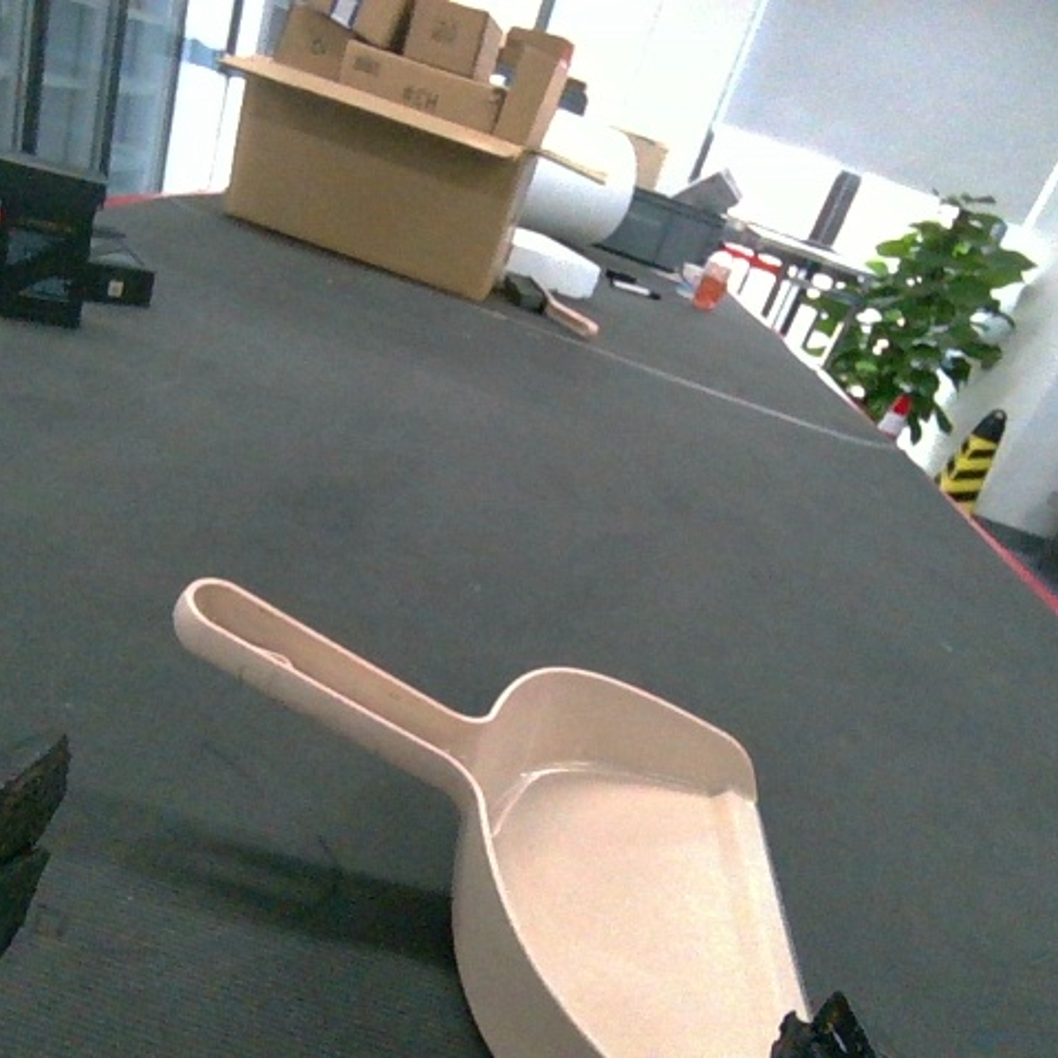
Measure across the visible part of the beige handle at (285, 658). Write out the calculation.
Real size ≈ 12.8 cm
Edge pixels: (179, 599), (466, 759)
Apparent size = sqrt((466 - 179)^2 + (759 - 599)^2) = 329 px
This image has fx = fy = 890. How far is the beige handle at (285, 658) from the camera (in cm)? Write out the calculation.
Distance from the camera = focal length * real size / apparent size = 890 * 12.8 / 329 = 34.6 cm
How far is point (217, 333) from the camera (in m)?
0.96
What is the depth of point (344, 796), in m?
0.41
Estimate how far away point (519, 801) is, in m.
0.42
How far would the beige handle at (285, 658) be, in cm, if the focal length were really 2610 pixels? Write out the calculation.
Distance from the camera = focal length * real size / apparent size = 2610 * 12.8 / 329 = 101.5 cm
